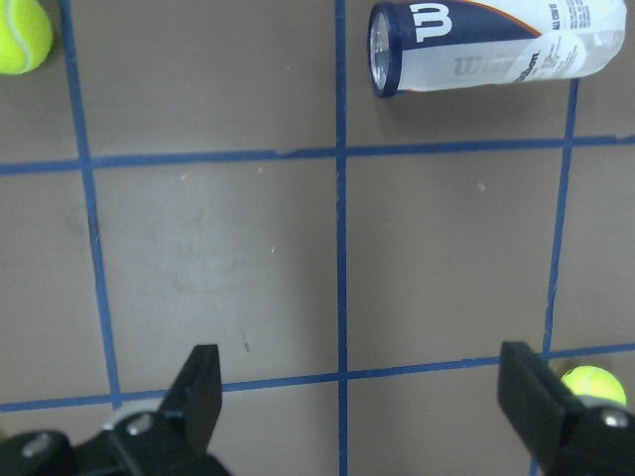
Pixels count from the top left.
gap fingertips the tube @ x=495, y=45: 31.4 centimetres.
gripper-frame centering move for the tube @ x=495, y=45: Right: 12.0 centimetres, up: 14.5 centimetres.
